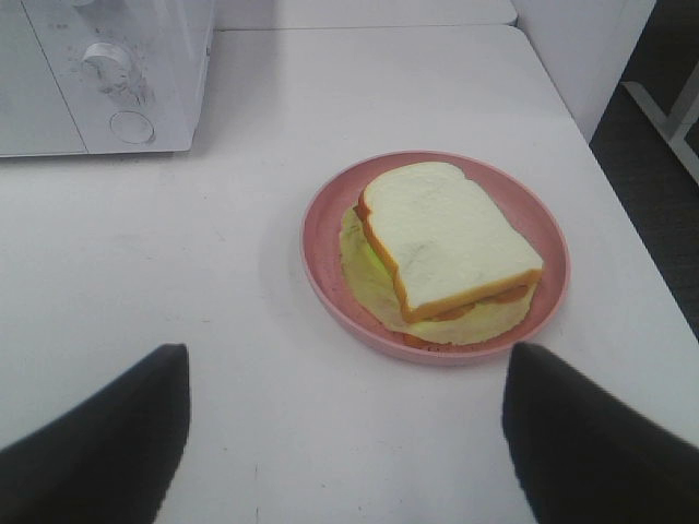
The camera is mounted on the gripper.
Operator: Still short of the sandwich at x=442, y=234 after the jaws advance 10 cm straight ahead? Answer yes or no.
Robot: yes
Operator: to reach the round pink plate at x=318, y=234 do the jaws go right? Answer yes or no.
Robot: no
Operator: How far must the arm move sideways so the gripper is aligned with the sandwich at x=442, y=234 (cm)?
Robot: 7.6 to the right
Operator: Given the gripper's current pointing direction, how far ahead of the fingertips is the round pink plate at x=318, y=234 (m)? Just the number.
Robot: 0.317
